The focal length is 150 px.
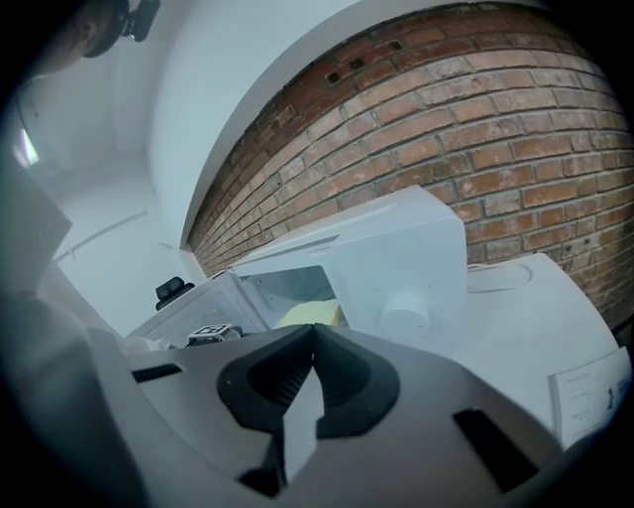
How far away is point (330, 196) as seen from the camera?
1.463ft

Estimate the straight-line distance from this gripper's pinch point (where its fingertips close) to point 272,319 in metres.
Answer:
0.357

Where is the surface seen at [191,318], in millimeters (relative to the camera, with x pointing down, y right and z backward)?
(151, -290, -268)

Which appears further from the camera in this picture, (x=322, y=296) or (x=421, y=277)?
(x=322, y=296)

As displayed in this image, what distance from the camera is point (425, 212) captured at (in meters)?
0.096

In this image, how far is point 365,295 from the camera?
4.91 inches

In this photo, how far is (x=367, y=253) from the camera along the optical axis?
109 mm

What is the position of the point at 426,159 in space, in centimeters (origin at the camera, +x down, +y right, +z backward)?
(-22.2, 25.6, -27.4)

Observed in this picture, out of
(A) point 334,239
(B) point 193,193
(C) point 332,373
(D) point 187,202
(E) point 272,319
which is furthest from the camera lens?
(D) point 187,202

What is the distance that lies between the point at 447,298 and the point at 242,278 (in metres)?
0.403

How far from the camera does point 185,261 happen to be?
1707 mm

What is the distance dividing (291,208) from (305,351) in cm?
51.5

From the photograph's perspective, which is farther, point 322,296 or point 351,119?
point 322,296

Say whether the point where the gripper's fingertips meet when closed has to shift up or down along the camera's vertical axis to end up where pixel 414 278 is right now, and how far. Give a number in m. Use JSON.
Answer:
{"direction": "up", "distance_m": 0.035}

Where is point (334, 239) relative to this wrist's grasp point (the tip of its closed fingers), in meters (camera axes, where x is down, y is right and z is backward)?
(-0.067, 0.024, -0.046)

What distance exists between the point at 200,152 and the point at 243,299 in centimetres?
63.5

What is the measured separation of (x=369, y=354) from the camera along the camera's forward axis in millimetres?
65

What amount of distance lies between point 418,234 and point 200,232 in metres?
1.651

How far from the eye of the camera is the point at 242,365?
2.07 inches

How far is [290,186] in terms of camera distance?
501 mm

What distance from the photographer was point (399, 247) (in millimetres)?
94

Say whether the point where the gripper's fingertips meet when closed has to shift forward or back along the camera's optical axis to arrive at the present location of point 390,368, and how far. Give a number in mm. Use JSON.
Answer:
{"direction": "back", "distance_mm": 53}

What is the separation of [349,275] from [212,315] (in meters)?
0.361

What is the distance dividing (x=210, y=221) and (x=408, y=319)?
1287mm

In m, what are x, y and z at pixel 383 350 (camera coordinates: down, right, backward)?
(0.052, 0.035, -0.068)

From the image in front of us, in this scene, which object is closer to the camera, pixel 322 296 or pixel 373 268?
pixel 373 268

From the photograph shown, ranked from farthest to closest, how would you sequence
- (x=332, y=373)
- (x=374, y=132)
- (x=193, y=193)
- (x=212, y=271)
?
(x=212, y=271), (x=193, y=193), (x=374, y=132), (x=332, y=373)
